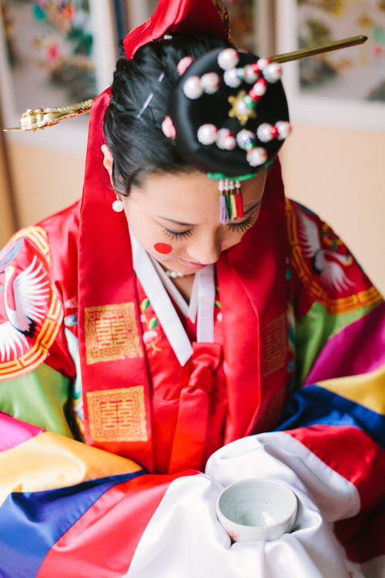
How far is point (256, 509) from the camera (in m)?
0.992
